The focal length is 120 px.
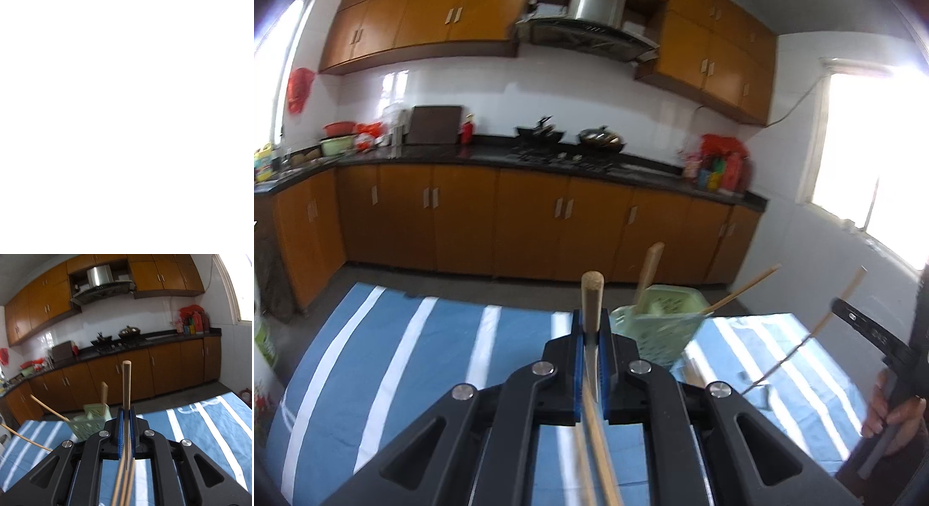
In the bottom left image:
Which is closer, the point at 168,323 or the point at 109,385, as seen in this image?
the point at 109,385

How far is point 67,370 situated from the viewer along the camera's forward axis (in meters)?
1.40

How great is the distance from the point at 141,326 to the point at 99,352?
807 millimetres

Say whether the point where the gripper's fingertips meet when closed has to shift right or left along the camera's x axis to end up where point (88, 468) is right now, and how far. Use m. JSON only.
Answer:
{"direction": "left", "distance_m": 0.021}

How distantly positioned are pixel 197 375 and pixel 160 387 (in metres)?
0.57

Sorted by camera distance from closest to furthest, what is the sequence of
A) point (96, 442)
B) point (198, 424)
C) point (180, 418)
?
1. point (96, 442)
2. point (198, 424)
3. point (180, 418)

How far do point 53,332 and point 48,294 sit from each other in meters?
0.72

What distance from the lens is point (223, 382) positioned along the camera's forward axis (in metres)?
1.41

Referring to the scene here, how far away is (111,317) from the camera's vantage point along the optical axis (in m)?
1.67

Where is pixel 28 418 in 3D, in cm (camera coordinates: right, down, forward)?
(-146.4, 58.3, 128.1)

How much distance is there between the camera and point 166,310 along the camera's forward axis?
64.06 inches

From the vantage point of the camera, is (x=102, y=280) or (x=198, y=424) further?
(x=102, y=280)

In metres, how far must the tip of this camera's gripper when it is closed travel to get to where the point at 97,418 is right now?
0.18

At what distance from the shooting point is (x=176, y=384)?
1.51 meters

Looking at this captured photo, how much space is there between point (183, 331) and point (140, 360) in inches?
37.80

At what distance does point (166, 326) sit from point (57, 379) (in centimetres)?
183.1

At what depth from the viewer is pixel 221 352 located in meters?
1.31

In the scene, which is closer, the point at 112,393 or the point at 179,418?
the point at 179,418

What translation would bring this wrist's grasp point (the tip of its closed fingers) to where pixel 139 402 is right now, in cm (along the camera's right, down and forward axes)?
(17.8, 27.2, 146.8)

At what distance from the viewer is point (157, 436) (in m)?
0.07

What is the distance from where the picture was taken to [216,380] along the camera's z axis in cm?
156.3

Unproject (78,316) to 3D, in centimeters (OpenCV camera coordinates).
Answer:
(-78.4, -103.5, 164.6)

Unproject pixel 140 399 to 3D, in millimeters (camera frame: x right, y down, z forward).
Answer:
(193, 255, 1583)

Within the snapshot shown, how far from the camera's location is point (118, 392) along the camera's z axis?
1533 mm

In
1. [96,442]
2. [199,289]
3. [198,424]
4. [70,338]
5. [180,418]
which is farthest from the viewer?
[70,338]

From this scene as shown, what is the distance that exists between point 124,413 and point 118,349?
1.32m

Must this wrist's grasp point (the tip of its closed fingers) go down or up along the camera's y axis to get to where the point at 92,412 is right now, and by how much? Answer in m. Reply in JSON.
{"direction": "down", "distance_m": 0.063}
